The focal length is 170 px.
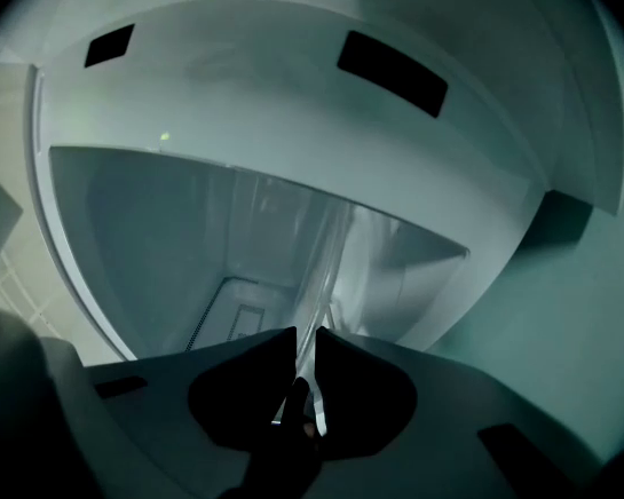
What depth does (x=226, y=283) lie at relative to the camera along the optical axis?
1.138 feet

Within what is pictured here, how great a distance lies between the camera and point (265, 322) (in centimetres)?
32.6

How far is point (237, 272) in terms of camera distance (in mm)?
367

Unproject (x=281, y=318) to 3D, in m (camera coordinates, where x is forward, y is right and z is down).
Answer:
(0.343, -0.064, 0.144)

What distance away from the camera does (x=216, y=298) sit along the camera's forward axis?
314mm

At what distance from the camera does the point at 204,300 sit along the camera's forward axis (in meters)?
0.288

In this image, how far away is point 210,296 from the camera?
0.303 metres

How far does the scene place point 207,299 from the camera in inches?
11.64

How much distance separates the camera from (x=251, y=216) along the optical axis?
310 millimetres

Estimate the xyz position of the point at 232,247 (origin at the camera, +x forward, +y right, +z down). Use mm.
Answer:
(338, -163, -3)

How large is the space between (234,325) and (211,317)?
0.045 metres

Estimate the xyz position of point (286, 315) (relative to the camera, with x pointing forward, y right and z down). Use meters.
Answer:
(0.351, -0.053, 0.139)

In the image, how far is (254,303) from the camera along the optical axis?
347 mm
